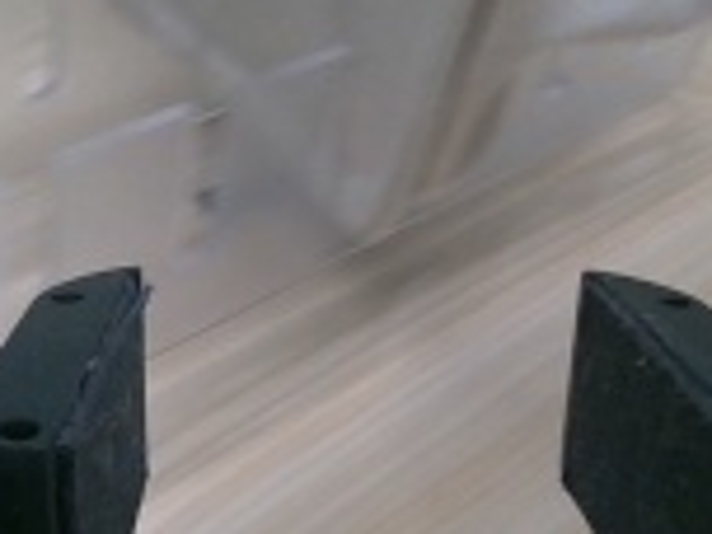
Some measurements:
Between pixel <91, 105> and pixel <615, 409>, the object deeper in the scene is pixel <91, 105>.
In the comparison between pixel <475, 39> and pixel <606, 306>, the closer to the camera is pixel <606, 306>.
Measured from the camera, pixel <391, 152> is 210 millimeters away.
